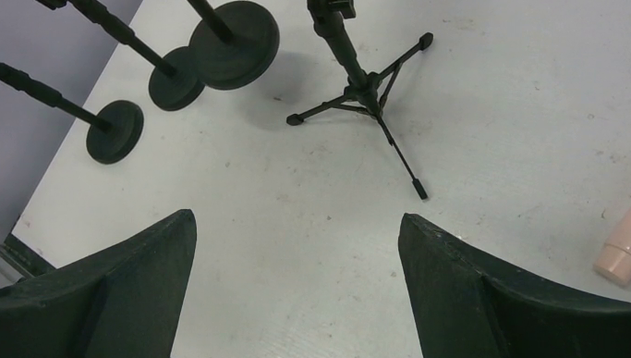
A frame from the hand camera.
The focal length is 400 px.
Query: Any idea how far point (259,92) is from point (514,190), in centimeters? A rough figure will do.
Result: 34 cm
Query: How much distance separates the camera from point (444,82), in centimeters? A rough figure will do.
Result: 45 cm
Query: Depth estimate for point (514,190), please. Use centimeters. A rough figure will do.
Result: 39 cm
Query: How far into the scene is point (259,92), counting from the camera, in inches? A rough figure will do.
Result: 22 in
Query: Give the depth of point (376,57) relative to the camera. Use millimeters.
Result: 500 mm
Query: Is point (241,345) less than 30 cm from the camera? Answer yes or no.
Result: no
